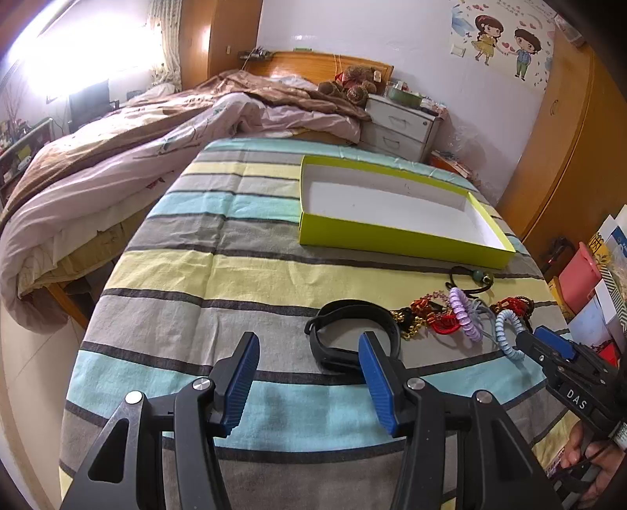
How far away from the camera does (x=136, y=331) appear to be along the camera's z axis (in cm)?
13.4

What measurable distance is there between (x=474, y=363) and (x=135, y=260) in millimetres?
309

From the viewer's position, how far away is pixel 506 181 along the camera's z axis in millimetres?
1164

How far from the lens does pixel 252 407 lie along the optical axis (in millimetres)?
122

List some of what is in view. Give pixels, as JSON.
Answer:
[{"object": "black rubber wristband", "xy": [354, 339]}]

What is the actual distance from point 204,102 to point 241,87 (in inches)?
22.76

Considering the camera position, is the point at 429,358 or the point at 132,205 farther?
the point at 132,205

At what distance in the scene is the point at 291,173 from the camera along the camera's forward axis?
318 mm

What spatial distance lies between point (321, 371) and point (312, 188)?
22.6 centimetres

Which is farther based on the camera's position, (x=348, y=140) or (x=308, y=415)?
(x=348, y=140)

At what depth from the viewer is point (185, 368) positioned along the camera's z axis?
12.8 centimetres

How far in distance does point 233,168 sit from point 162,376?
287 mm

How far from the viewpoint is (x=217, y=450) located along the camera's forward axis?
0.10 meters

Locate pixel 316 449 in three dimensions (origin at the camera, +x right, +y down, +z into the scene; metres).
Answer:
(0.003, 0.098, 0.110)

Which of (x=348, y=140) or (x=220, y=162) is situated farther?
(x=348, y=140)

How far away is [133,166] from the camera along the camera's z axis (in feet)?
1.35

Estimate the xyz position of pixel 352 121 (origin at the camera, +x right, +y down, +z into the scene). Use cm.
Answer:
(21.7, -80.8, 107.6)

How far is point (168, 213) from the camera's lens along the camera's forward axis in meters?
0.22
